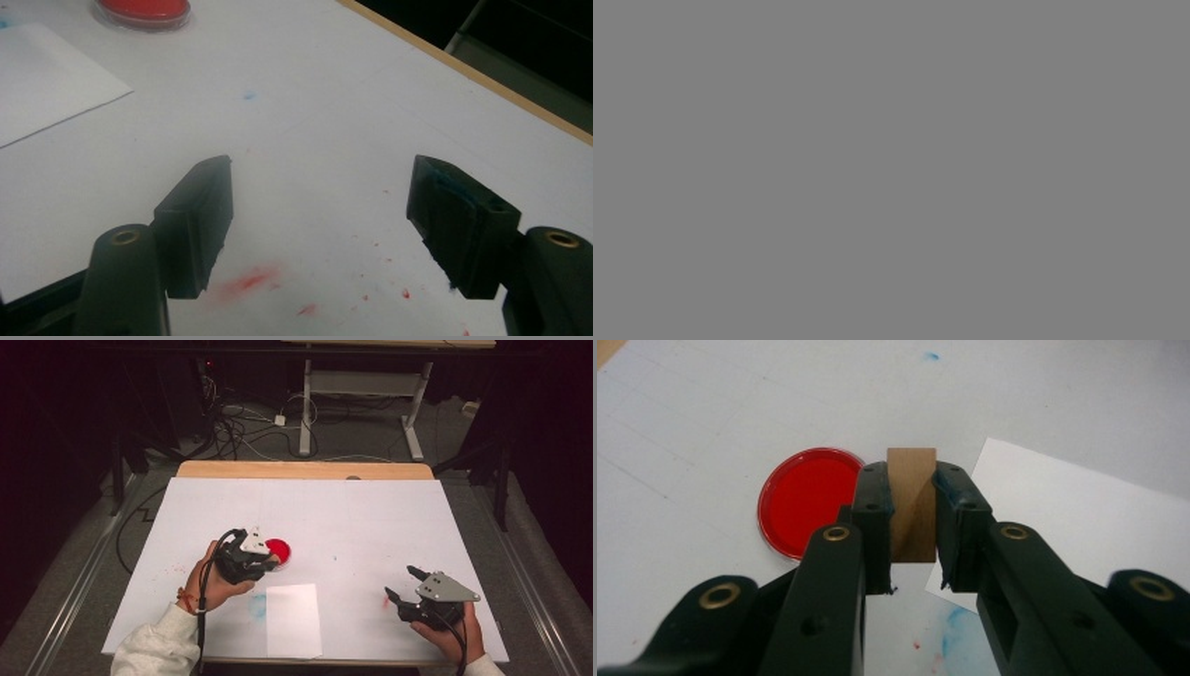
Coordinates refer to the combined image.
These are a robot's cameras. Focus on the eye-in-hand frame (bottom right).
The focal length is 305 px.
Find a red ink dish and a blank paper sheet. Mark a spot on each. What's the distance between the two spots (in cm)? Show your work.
Red ink dish: pixel (808, 500), depth ≈ 19.6 cm
Blank paper sheet: pixel (1078, 514), depth ≈ 18.5 cm
Gap across the image ≈ 16.8 cm
Depth gap = 19.6 − 18.5 = 1.1 cm
Straight-line distance = √(gap across the image² + depth gap²) = √(16.8² + 1.1²) = 16.8 cm
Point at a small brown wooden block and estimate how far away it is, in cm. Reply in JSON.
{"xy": [912, 504], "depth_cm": 10.2}
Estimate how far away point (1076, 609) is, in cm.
5.5
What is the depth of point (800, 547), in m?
0.18
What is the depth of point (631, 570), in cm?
20.7
